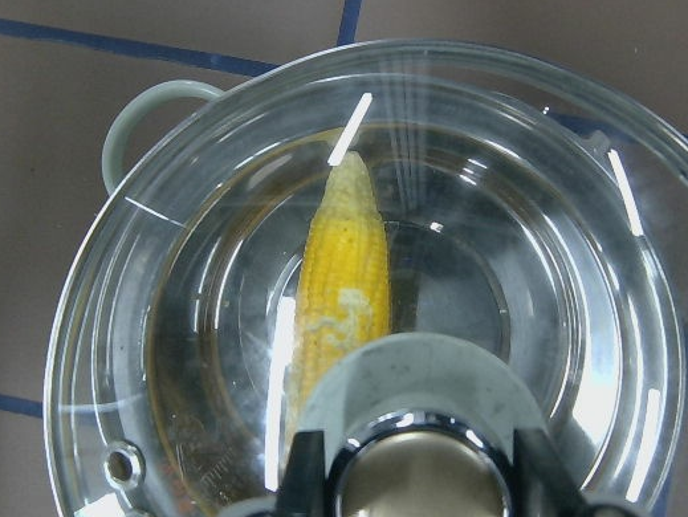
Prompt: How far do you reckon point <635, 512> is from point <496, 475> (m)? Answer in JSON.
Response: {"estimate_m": 0.035}

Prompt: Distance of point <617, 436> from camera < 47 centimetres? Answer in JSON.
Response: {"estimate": true}

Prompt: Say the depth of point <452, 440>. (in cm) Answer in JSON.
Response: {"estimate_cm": 14.4}

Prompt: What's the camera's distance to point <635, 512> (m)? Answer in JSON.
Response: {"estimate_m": 0.113}

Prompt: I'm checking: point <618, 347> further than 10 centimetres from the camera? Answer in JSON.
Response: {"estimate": true}

